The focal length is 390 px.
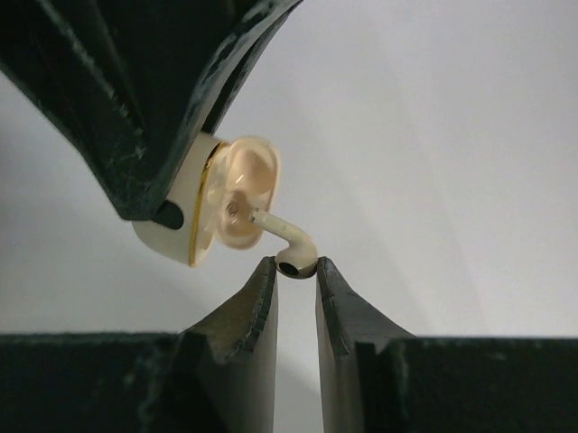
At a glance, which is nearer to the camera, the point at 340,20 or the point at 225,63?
the point at 225,63

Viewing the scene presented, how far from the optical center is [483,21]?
0.593 meters

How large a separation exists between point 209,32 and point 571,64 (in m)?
0.733

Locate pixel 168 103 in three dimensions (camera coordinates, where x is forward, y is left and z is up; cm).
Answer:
(10.0, 3.1, 2.9)

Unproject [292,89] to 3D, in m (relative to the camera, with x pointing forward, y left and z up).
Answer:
(0.583, -0.005, 0.190)

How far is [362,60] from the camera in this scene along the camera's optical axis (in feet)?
1.909

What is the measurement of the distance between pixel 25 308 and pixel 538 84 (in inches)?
33.10

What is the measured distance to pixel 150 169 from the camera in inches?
4.62

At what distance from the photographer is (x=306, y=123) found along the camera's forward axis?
58.5 cm

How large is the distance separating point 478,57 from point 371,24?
175 mm

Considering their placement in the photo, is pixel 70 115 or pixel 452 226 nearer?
pixel 70 115

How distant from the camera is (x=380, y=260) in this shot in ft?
1.945

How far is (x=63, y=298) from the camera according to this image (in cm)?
55.6

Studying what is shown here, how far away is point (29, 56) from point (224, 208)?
0.244 feet

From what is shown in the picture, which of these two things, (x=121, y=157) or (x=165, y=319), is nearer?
(x=121, y=157)

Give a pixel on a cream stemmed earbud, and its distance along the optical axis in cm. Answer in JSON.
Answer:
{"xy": [291, 244], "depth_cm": 13.8}

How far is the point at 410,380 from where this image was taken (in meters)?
0.034

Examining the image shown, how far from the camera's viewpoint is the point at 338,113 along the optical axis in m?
0.585
